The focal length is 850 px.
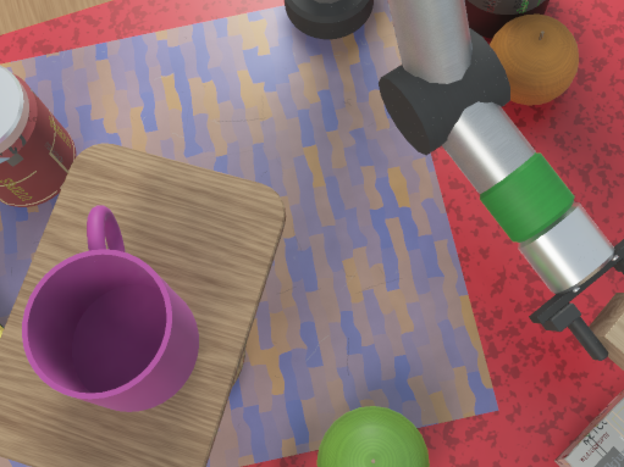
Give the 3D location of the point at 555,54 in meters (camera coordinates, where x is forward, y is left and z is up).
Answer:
(0.658, -0.190, 0.140)

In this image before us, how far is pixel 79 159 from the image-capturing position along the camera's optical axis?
1.865 feet

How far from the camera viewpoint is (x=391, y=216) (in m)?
0.695

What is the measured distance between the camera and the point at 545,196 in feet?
1.789

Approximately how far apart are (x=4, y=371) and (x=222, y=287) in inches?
5.67

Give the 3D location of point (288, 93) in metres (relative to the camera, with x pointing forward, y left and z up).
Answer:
(0.733, 0.020, 0.122)

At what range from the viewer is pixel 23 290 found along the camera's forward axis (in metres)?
0.544

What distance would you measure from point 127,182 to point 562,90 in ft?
1.162

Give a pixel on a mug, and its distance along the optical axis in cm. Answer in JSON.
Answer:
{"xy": [109, 326], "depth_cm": 53.0}

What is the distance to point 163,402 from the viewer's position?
0.518 m

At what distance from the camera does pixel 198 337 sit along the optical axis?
52.6cm

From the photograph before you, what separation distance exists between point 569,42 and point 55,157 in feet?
1.374

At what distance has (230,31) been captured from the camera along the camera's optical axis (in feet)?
2.477

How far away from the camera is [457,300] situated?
26.41 inches
